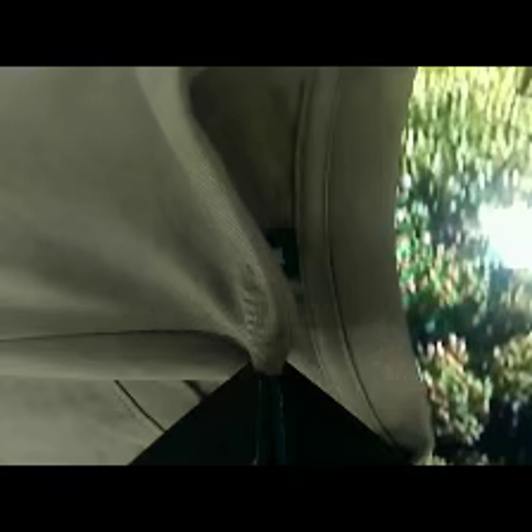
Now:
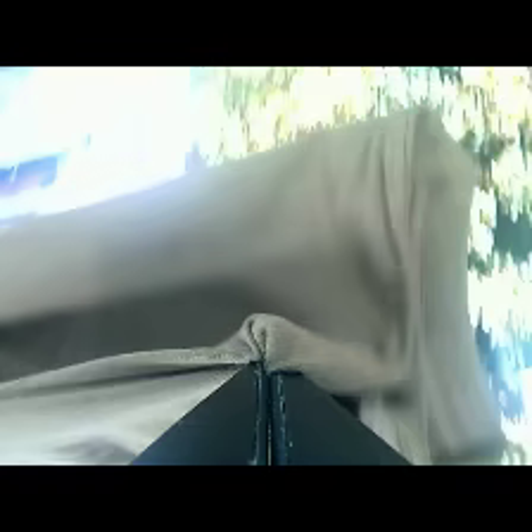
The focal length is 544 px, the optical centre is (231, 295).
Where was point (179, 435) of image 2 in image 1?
on the gripper
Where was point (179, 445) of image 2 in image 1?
on the gripper
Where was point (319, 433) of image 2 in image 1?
on the gripper
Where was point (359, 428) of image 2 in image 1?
on the gripper
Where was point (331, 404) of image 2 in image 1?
on the gripper
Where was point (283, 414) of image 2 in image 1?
on the gripper
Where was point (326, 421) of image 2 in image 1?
on the gripper
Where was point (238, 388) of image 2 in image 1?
on the gripper
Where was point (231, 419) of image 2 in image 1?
on the gripper
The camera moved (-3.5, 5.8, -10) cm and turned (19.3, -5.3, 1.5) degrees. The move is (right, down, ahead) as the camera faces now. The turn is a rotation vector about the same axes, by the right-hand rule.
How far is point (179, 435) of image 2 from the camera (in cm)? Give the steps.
Same point in image 1: it moves with the camera, so can't triangulate
Depth ~ 11.0 cm
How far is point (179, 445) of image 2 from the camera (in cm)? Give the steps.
Same point in image 1: it moves with the camera, so can't triangulate
Depth ~ 10.5 cm
